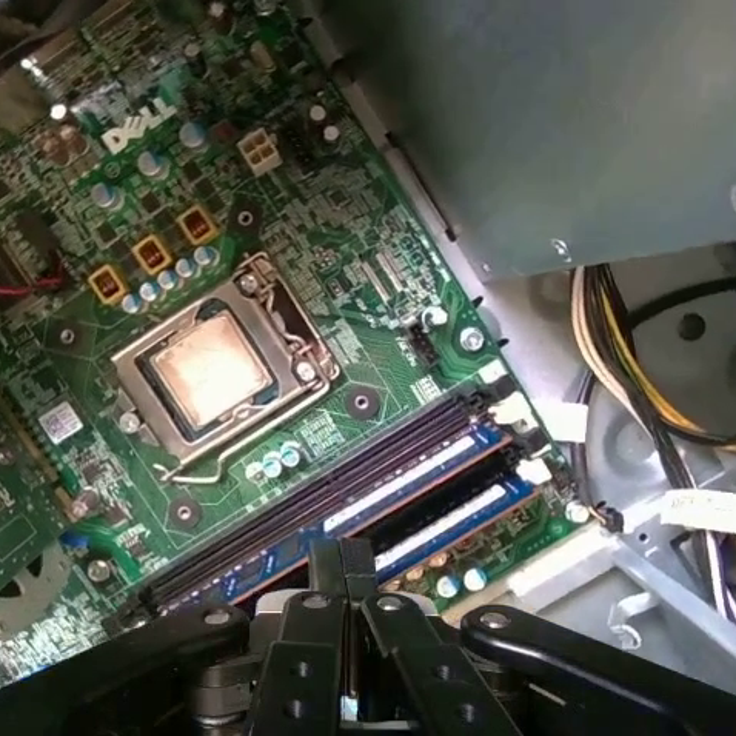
Check whether the width of the CPU socket is under 3 cm.
Answer: Nope.
Not the pixel distance, the real one: how far is the CPU socket at (236, 362) from the motherboard at (130, 361) (centimetres)? Number only.
Answer: 4
